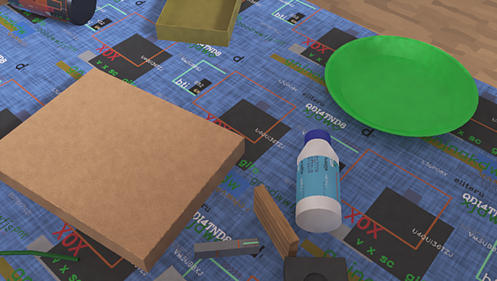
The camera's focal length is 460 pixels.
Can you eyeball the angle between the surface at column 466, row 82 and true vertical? 44 deg
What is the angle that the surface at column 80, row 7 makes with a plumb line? 0 deg
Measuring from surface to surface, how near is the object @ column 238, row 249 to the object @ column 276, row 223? 0.6 inches
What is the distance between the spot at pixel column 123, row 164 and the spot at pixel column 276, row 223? 7.1 inches
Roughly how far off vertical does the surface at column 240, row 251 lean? 0 deg
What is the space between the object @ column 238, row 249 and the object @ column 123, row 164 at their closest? 1.0 inches
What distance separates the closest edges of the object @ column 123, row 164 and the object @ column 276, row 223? 2.0 inches
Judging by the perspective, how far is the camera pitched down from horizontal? 49 deg
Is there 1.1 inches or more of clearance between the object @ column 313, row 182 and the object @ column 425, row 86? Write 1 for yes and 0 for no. 1
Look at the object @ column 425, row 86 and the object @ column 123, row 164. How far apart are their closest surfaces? 5.2 inches
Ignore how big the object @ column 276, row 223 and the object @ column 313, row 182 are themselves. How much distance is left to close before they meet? 0.6 inches
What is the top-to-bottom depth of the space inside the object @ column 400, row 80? 0.7 inches
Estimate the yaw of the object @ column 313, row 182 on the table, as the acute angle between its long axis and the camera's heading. 4 deg
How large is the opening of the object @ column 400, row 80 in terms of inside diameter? 7.4 inches
